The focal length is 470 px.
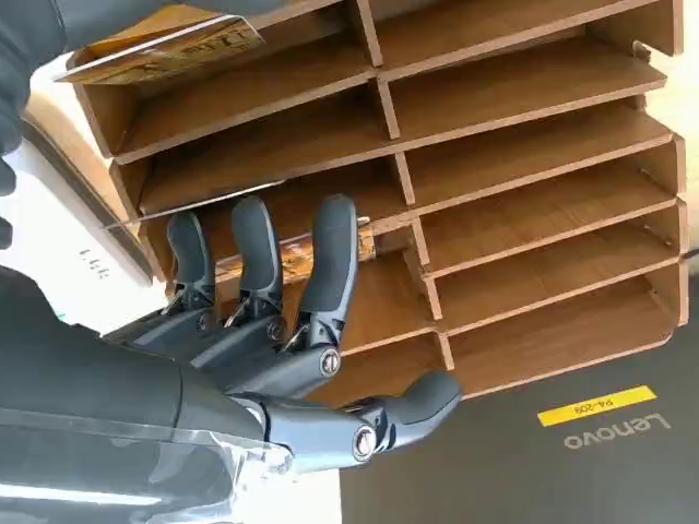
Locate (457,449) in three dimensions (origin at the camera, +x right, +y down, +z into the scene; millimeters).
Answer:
(73, 128, 325)

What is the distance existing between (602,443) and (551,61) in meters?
0.233

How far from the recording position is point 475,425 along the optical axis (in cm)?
33.8

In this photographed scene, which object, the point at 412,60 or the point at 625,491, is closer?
the point at 412,60

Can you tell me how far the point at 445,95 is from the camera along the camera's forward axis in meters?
0.194

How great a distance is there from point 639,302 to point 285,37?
20.0 cm

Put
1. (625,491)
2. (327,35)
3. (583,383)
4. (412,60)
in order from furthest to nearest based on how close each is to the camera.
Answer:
(583,383), (625,491), (327,35), (412,60)

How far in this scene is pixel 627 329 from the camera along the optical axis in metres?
0.213

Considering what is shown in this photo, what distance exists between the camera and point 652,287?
0.223 meters

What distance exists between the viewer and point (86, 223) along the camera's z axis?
0.249m

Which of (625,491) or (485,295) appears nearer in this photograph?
(485,295)

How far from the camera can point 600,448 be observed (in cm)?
29.6

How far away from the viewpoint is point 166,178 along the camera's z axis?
0.190 meters

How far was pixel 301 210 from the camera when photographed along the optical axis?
203mm

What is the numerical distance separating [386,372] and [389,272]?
0.048 meters

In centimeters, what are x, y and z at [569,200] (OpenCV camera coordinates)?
(9.3, -2.6, 20.4)

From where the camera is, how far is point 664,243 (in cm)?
20.6

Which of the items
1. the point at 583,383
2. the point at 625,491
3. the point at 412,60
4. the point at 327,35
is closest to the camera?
the point at 412,60

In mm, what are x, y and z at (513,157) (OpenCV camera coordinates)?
(67, -42, 195)

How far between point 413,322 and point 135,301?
0.202m

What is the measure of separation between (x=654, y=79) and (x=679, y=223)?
0.060m

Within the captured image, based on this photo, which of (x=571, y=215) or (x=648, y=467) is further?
(x=648, y=467)

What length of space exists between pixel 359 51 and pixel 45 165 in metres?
0.165
